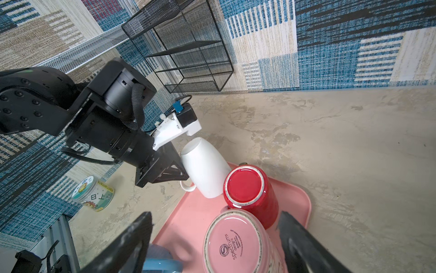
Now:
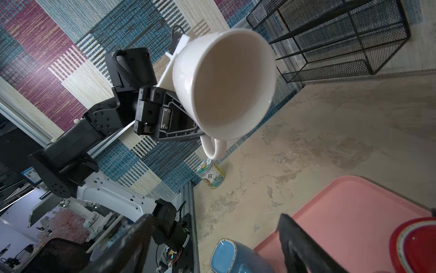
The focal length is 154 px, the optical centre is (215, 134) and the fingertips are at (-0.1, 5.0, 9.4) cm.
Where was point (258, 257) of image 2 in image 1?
[157, 247]
